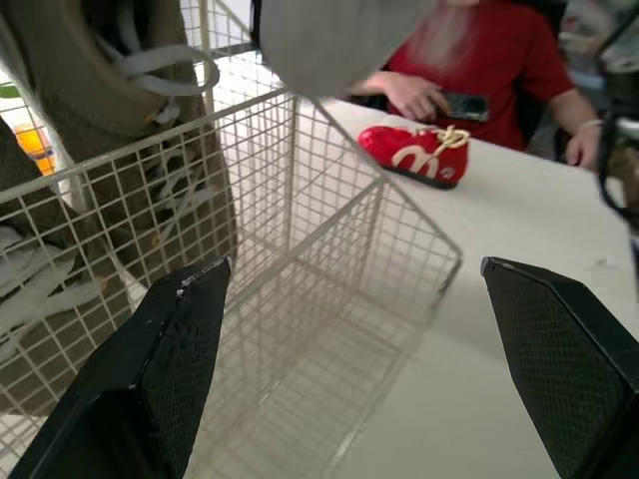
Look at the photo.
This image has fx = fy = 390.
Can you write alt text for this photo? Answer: A gripper's view of a white wire basket holding brown shoes, with a small red shoe on a white table and a person in red behind it.
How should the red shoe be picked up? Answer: Grip it gently by its sides and avoid snagging the laces.
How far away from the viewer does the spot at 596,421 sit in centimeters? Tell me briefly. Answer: I'd say 6.1 cm.
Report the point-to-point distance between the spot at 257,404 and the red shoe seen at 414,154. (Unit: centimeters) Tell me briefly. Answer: ~37.8 cm
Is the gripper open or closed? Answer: The gripper is open.
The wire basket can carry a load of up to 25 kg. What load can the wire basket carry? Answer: The wire basket can carry up to 25 kg.
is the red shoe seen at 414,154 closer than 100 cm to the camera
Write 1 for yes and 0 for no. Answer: 1
